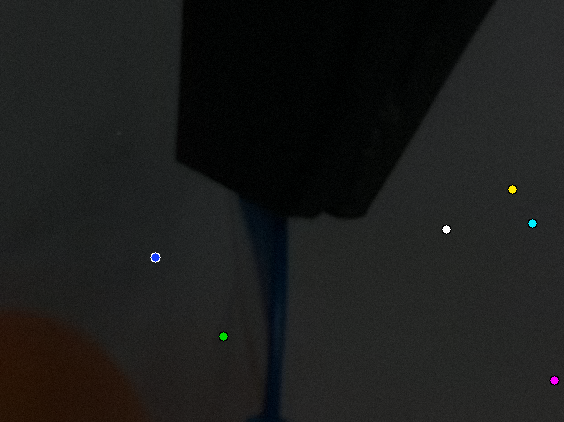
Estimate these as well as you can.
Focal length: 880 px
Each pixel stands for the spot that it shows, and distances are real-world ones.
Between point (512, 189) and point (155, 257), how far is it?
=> 113 millimetres
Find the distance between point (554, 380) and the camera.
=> 227 millimetres
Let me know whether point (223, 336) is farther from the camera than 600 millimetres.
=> nope
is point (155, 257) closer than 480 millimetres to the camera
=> yep
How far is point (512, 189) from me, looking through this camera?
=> 253 millimetres
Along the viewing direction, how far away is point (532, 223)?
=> 246 millimetres
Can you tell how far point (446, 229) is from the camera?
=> 254 millimetres
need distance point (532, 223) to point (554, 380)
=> 42 millimetres
